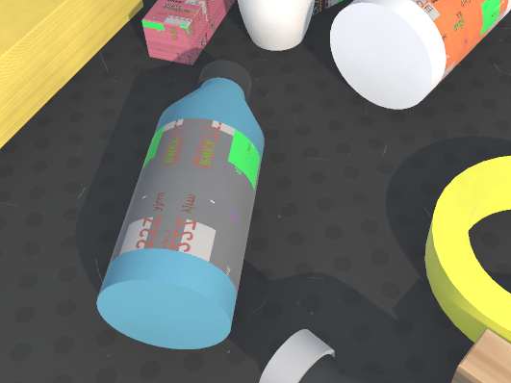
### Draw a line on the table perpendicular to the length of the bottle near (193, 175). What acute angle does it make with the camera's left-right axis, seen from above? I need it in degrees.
11

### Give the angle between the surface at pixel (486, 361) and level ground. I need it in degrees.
0

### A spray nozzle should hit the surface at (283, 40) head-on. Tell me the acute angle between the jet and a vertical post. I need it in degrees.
74

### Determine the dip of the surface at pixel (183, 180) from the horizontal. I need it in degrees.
1

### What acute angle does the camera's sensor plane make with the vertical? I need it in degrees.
50

